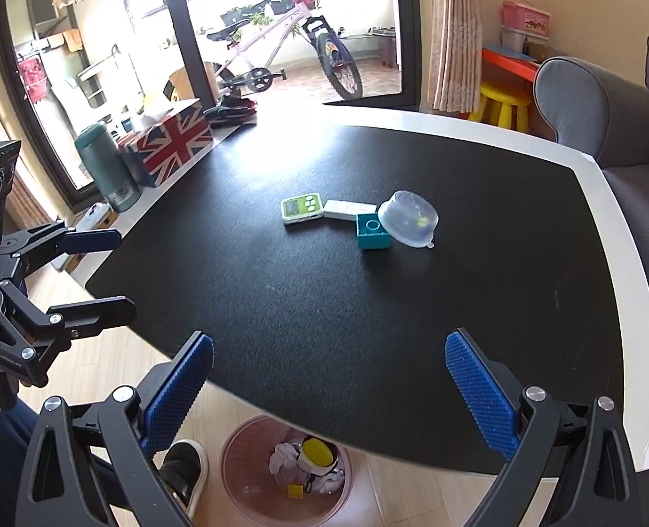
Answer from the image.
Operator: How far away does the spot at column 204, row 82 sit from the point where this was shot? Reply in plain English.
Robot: It's roughly 1.091 metres from the lens.
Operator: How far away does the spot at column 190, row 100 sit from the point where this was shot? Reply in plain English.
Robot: It's roughly 0.449 metres from the lens.
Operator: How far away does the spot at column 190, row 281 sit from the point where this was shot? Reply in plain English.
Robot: It's roughly 0.288 metres from the lens.
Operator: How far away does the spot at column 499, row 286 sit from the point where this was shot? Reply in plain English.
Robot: It's roughly 0.232 metres from the lens.
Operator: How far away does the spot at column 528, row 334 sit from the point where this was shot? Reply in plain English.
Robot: It's roughly 0.198 metres from the lens.
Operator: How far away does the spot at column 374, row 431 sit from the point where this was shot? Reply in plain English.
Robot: It's roughly 0.177 metres from the lens.
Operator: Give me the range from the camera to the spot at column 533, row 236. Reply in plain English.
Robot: Its depth is about 0.261 metres.
